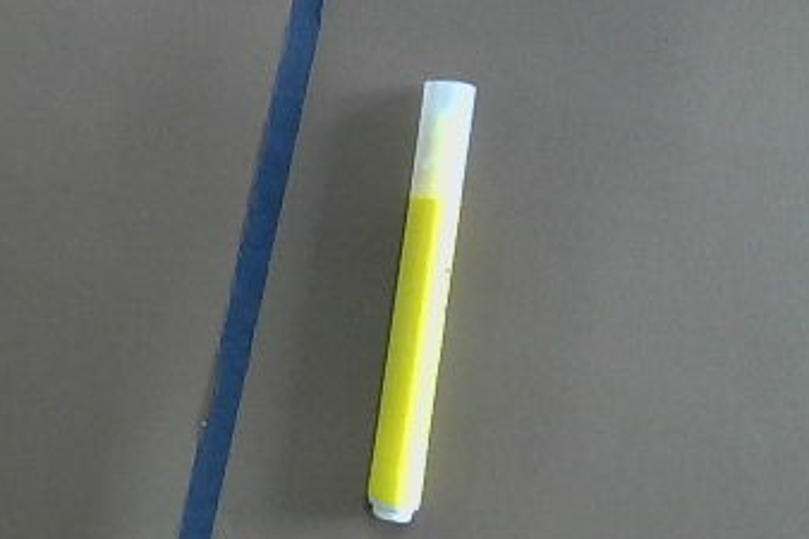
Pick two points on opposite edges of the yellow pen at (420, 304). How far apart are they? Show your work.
Physical size ≈ 13.2 cm
Endpoints: (390, 522), (451, 83)
Size in the image = √((451 - 390)² + (522 - 83)²) = 443 px
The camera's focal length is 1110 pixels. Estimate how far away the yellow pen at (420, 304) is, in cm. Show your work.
Distance from the camera = focal length × physical size / size in the image = 1110 × 13.2 / 443 = 33.1 cm
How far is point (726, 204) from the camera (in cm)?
34.1
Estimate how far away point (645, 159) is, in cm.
34.2
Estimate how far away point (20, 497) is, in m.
0.34
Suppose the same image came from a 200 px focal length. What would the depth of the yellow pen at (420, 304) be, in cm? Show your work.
Distance from the camera = focal length × physical size / size in the image = 200 × 13.2 / 443 = 6.0 cm
